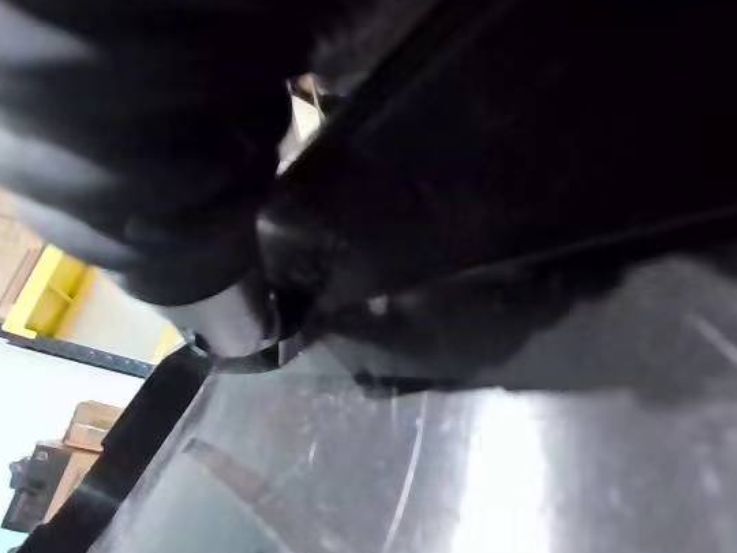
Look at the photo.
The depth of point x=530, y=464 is 5.9 centimeters.
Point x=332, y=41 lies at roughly 6.2 centimeters from the camera.
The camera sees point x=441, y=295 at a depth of 10.7 centimeters.
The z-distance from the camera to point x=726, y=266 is 6.8 centimeters.
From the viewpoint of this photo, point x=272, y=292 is 11.0 centimeters away.
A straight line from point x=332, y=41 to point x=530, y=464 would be 6.6 centimeters long.
